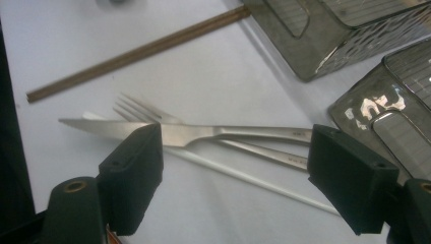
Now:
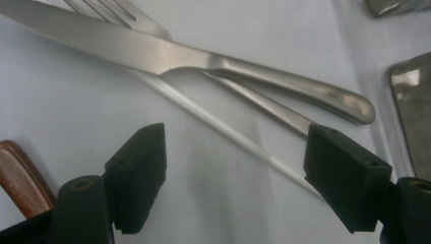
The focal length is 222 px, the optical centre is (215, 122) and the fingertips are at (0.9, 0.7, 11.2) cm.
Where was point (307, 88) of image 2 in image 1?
[279, 133]
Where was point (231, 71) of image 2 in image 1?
[227, 134]
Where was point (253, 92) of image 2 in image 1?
[246, 144]
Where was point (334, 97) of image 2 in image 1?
[298, 134]
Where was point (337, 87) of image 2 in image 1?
[298, 128]
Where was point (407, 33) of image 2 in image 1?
[329, 85]
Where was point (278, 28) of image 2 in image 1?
[249, 103]
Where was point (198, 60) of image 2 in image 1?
[206, 132]
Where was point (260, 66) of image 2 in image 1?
[245, 127]
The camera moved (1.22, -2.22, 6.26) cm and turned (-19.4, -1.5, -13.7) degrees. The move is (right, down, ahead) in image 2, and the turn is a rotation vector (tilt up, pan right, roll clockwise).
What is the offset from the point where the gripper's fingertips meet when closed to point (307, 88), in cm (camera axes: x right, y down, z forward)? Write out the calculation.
Match in image 1: (279, 133)
Lens distortion: small
Corrected for the turn = (279, 133) rotated by (19.4, 1.5, 13.7) degrees = (292, 73)
Disparity in x = 292 - 307 = -15 px
Pixels from centre = 292 - 215 = 77 px
Depth = (focal length * move right - pixels from centre * move ahead) / disparity = (222 * 1.22 - 77 * 6.26) / (-15) = (270.84 - 482.02) / (-15) = -211.18 / (-15) = 14.1 cm
Right of the camera = (x - centre x) * depth / focal length = (307 - 215) * 14.1 / 222 = 5.8 cm
Down from the camera = (y - centre y) * depth / focal length = (88 - 122) * 14.1 / 222 = -2.2 cm
From the fingertips = (right, down, depth) - fingertips = (5.8, -2.2, 14.1) - (0.9, 0.7, 11.2) = (4.9, -2.9, 2.9) cm
Between the fingers? no
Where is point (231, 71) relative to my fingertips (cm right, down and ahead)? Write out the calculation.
Match in image 1: (227, 134)
Lens distortion: small, but there's too little parallax to triangulate reliably
Depth by eye ≈ 12.5 cm
Right of the camera = (x - centre x) * depth / focal length = (231 - 215) * 12.5 / 222 = 0.9 cm
Down from the camera = (y - centre y) * depth / focal length = (71 - 122) * 12.5 / 222 = -2.9 cm
From the fingertips = (right, down, depth) - fingertips = (0.9, -2.9, 12.5) - (0.9, 0.7, 11.2) = (0.0, -3.6, 1.3) cm
Between the fingers? no
